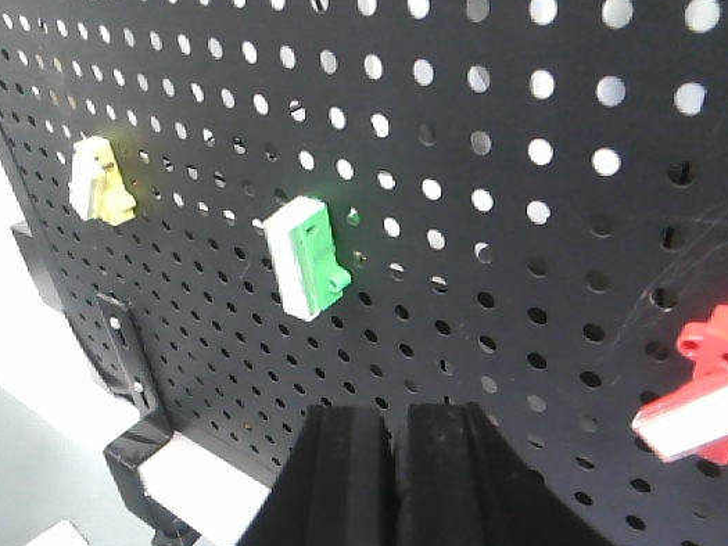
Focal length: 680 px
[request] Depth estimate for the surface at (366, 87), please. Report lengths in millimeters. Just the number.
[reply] 201
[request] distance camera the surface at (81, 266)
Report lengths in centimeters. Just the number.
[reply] 39.4
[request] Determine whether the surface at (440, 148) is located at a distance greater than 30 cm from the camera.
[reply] No.
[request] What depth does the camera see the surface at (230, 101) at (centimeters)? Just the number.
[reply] 24.7
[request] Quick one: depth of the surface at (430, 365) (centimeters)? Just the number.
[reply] 24.0
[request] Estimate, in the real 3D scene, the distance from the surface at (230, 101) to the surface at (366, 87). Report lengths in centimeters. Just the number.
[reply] 6.6
